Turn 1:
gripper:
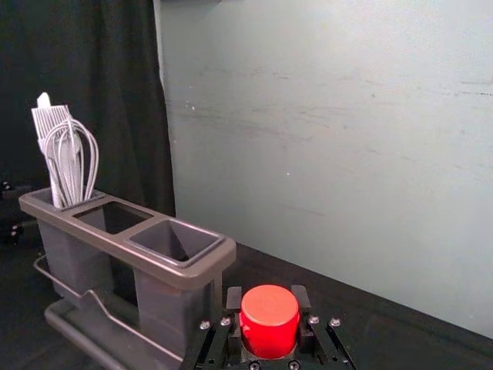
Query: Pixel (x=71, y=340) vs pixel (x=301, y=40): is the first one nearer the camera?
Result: Yes.
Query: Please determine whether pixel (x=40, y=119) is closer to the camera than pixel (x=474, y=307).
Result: Yes.
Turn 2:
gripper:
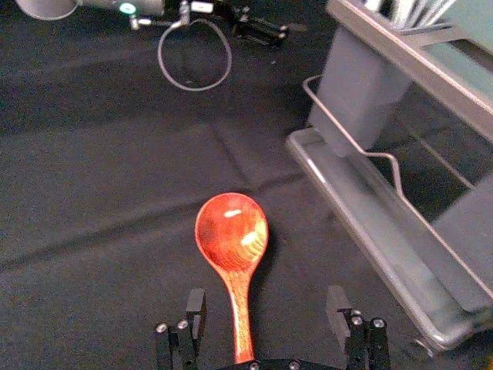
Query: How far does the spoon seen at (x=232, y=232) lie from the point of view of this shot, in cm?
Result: About 26.3 cm.
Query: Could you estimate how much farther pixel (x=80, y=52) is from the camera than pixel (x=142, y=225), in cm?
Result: About 13.1 cm.
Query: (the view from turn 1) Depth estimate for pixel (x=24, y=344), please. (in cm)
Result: About 33.3 cm.
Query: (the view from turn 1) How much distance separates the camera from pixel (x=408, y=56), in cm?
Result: About 56.4 cm.
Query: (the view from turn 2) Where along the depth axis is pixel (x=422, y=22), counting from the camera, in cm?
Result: About 20.4 cm.
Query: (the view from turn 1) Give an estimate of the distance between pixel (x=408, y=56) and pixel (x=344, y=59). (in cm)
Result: About 12.0 cm.
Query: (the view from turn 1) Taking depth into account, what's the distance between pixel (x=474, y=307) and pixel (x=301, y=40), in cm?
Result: About 67.8 cm.
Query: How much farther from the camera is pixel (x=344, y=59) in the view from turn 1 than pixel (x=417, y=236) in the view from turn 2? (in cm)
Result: 39.5 cm.
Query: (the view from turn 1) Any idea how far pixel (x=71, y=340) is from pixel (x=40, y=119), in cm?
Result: About 24.2 cm.
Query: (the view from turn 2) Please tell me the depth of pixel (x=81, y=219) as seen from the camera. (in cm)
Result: About 27.0 cm.
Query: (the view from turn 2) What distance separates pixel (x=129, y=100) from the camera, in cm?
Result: About 36.2 cm.
